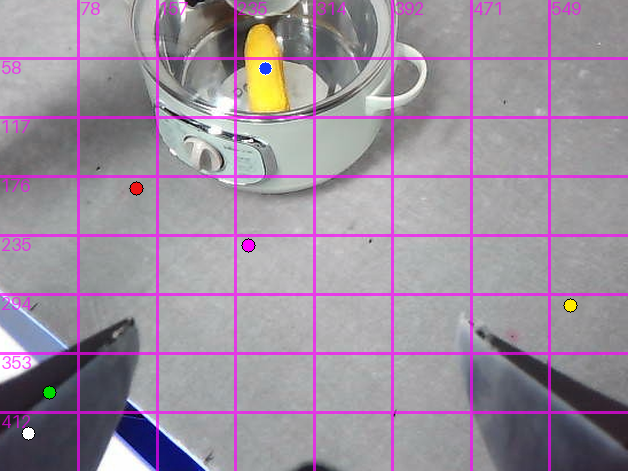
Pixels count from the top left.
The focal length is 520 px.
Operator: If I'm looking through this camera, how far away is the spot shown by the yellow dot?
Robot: It's 498 mm away.
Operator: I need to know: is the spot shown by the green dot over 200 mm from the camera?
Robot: Nope
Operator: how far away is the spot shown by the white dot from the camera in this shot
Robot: It's roughly 84 mm from the lens.
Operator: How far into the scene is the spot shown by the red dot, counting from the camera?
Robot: Looks like 544 mm.
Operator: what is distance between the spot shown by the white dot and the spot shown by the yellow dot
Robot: Straight line: 507 mm.
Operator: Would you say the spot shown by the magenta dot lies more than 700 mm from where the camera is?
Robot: Nope
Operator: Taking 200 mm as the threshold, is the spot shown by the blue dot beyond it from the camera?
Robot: Yep
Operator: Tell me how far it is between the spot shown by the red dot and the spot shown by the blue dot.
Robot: 184 mm
